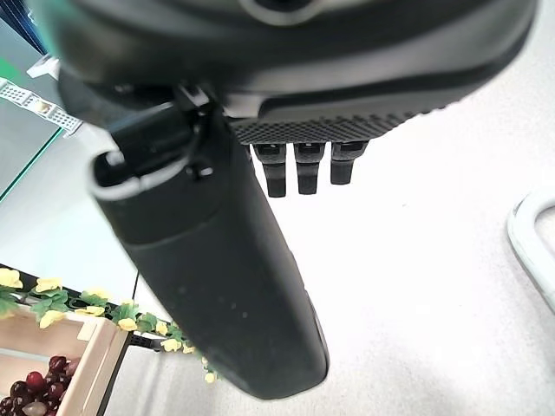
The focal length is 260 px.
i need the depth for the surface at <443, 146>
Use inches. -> It's 28.3 in away.
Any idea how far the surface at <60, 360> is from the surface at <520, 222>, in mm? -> ~910 mm
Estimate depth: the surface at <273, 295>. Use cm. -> Around 7.6 cm.
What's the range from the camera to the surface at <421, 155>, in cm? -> Roughly 73.6 cm.
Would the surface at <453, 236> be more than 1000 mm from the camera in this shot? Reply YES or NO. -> NO
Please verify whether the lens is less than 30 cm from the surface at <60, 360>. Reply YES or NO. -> NO
